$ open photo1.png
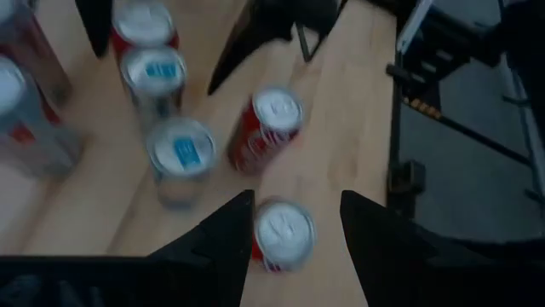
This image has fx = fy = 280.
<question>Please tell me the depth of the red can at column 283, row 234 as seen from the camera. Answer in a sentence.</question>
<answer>In this image, the depth of the red can at column 283, row 234 is roughly 0.229 m.</answer>
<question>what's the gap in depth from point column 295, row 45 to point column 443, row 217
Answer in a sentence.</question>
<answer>Point column 443, row 217 is farther from the camera than point column 295, row 45 by 1.071 m.</answer>
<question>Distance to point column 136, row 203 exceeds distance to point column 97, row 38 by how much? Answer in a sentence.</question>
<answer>The depth of point column 136, row 203 exceeds that of point column 97, row 38 by 0.135 m.</answer>
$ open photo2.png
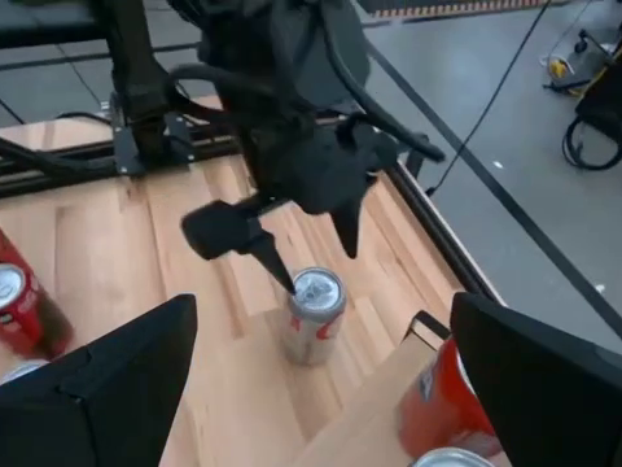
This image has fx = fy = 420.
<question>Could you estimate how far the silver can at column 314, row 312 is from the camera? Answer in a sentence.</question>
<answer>In this image, the depth of the silver can at column 314, row 312 is roughly 0.409 m.</answer>
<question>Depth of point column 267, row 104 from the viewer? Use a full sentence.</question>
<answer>The distance between the camera and point column 267, row 104 comes out to 0.271 m.</answer>
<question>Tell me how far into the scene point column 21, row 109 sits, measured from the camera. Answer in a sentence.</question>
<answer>Looking through the camera, point column 21, row 109 is about 1.983 m away.</answer>
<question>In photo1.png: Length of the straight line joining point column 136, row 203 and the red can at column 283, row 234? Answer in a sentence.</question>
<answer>distance from point column 136, row 203 to the red can at column 283, row 234 is roughly 0.185 m</answer>
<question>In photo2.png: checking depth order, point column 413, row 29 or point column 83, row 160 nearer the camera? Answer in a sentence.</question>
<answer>Comparing point column 413, row 29 and point column 83, row 160, the smaller distance from the camera belongs to point column 83, row 160.</answer>
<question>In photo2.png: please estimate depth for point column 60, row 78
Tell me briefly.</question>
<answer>The depth of point column 60, row 78 is 2.179 m.</answer>
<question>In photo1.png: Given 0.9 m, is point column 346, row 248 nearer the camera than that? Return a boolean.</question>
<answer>true</answer>
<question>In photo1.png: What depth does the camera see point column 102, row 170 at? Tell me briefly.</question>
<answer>The depth of point column 102, row 170 is 0.315 m.</answer>
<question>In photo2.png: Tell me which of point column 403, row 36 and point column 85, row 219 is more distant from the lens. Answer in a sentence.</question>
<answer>Of the pair point column 403, row 36 and point column 85, row 219, the one farther out is point column 403, row 36.</answer>
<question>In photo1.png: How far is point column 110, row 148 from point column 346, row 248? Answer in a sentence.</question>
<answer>Between point column 110, row 148 and point column 346, row 248, the distance is 0.327 m.</answer>
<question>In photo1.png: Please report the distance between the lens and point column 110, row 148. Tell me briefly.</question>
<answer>The depth at point column 110, row 148 is 0.327 m.</answer>
